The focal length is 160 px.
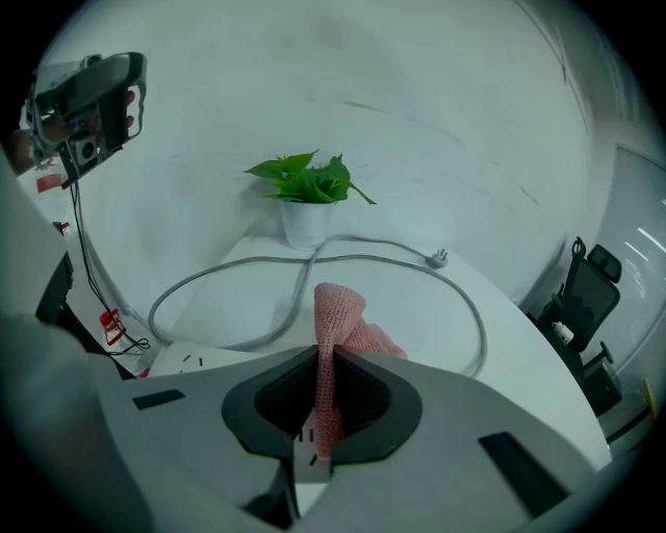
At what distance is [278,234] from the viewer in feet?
1.22

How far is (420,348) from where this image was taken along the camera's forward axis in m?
0.16

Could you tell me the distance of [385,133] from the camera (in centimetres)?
27.8

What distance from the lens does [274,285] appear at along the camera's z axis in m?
0.22

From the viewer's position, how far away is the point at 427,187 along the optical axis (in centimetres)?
35.3

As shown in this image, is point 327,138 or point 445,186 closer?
point 327,138

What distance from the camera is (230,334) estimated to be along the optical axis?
14.2 centimetres

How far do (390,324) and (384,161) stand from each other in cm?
34.5

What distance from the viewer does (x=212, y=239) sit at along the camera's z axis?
0.35m

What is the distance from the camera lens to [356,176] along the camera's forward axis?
0.33m

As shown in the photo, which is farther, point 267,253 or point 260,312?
point 267,253

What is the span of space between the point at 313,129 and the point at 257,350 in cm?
39.2

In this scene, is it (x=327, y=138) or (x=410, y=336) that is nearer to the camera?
(x=410, y=336)

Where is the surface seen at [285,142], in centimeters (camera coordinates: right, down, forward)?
(-10.0, -26.5, 26.9)

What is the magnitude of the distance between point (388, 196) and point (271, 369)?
405mm

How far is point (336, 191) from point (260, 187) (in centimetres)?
17.4

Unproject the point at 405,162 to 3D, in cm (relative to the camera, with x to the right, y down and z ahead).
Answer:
(17.3, -25.5, 31.7)

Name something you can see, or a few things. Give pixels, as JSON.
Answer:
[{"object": "cloth", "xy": [336, 336]}, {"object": "strip", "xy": [183, 360]}]
